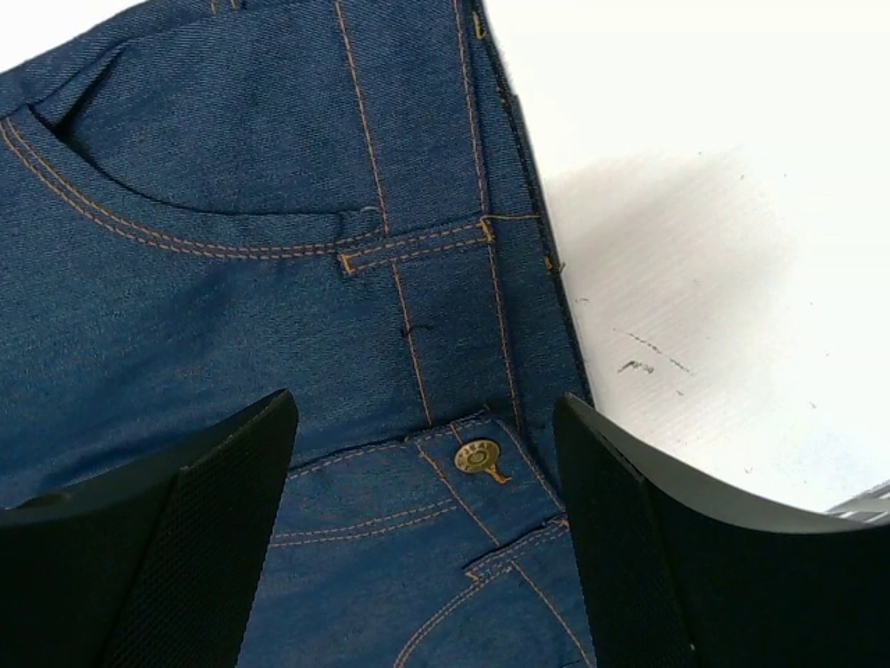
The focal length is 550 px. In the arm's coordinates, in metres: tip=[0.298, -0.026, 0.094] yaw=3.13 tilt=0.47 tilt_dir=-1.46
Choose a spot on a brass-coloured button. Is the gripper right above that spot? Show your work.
Brass-coloured button: pixel (477, 455)
Where the gripper would land: (443, 304)
Offset right in the image ~ 0.016 m
Offset up in the image ~ -0.068 m
Image right, in the arm's axes = (cos(yaw), sin(yaw)) = (cos(3.13), sin(3.13)) = (-1.000, 0.012)
Image up, in the arm's axes = (-sin(yaw), cos(yaw)) = (-0.012, -1.000)
Move = offset right * image right + offset up * image up = 0.016 * (-1.000, 0.012) + (-0.068) * (-0.012, -1.000) = (-0.015, 0.068) m
Goal = tip + move = (0.298, -0.026) + (-0.015, 0.068) = (0.283, 0.042) m
Length of the move = sqrt((-0.015)**2 + 0.068**2) = 0.070 m
Lined up (within 0.02 m)? 0.070 >= 0.02, so no
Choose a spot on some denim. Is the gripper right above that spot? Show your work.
Denim: pixel (264, 195)
Where the gripper would land: (443, 304)
Offset right in the image ~ -0.067 m
Offset up in the image ~ 0.043 m
Image right, in the arm's axes = (cos(yaw), sin(yaw)) = (cos(3.13), sin(3.13)) = (-1.000, 0.012)
Image up, in the arm's axes = (-sin(yaw), cos(yaw)) = (-0.012, -1.000)
Move = offset right * image right + offset up * image up = -0.067 * (-1.000, 0.012) + 0.043 * (-0.012, -1.000) = (0.066, -0.044) m
Goal = tip + move = (0.298, -0.026) + (0.066, -0.044) = (0.364, -0.070) m
Length of the move = sqrt(0.066**2 + (-0.044)**2) = 0.079 m
Lined up (within 0.02 m)? 0.079 >= 0.02, so no
